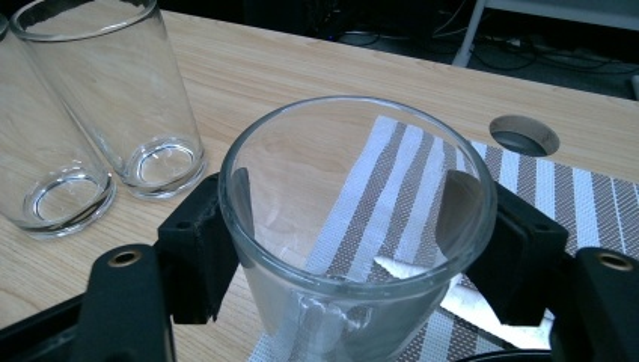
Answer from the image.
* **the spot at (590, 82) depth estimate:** 143.6 cm
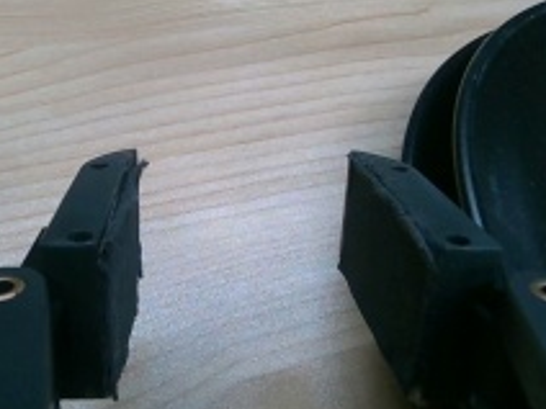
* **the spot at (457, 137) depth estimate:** 12.4 cm
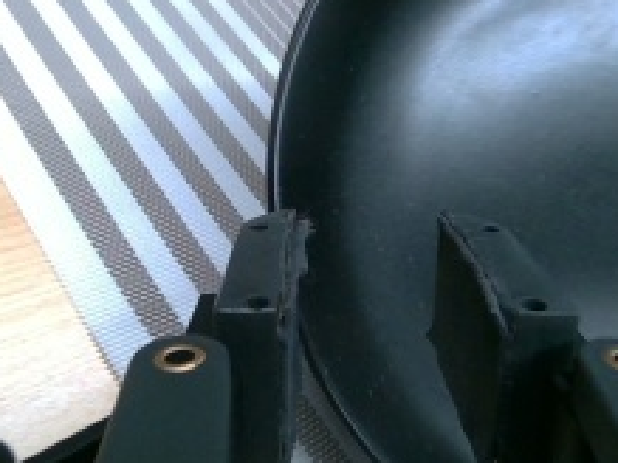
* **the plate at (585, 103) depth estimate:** 19.7 cm
